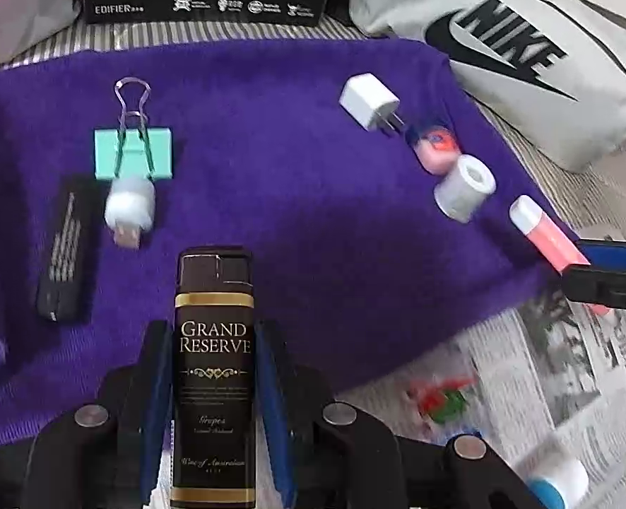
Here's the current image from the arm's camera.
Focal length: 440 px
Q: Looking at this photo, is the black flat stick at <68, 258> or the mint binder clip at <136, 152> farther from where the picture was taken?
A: The more distant is the mint binder clip.
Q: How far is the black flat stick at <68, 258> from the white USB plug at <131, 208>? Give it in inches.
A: Roughly 1.5 in.
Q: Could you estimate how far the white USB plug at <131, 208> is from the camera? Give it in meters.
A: The camera is 0.186 m from the white USB plug at <131, 208>.
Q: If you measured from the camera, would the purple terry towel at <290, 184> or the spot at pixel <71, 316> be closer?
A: The spot at pixel <71, 316>, it seems.
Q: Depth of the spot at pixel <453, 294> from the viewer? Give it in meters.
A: 0.243 m.
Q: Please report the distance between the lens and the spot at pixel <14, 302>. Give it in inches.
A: Depth: 6.0 in.
